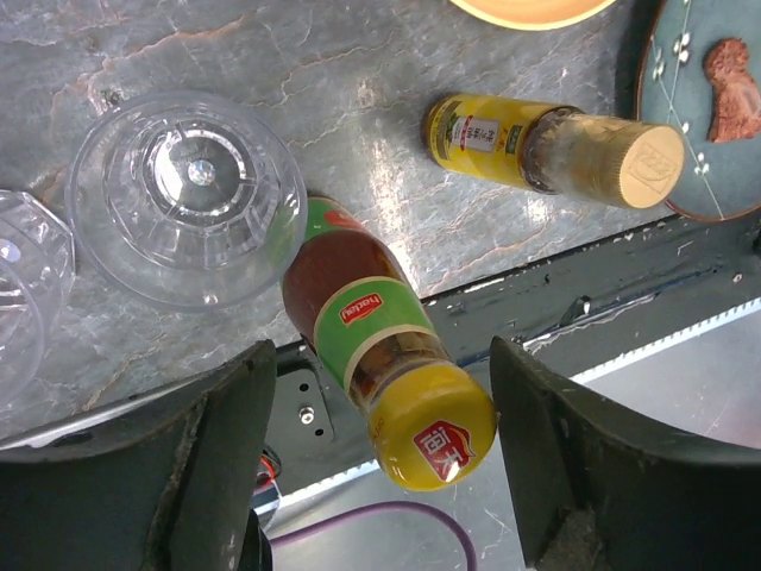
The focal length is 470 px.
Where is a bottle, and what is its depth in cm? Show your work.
Location: (352, 303)
Endpoints: (332, 375), (424, 312)
Apparent size = sqrt((424 - 332)**2 + (375 - 312)**2) = 112 px
Physical size ~ 3.5 cm
Distance = focal length * physical size / apparent size = 470 * 3.5 / 112 = 14.7 cm
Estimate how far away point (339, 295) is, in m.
0.158
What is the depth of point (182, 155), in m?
0.238
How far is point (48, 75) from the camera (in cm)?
21.2
